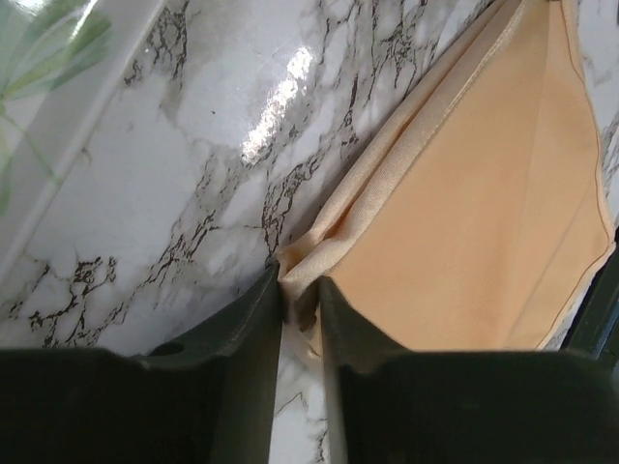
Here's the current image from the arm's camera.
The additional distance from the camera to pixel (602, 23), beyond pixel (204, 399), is 18.0cm.
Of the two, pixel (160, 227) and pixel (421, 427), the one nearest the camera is pixel (421, 427).
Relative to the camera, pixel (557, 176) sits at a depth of 24.8cm.
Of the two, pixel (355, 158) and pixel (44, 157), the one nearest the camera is pixel (44, 157).
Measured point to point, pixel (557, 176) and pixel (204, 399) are 26.7cm apart.
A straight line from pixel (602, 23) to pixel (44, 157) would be 31.8cm long.
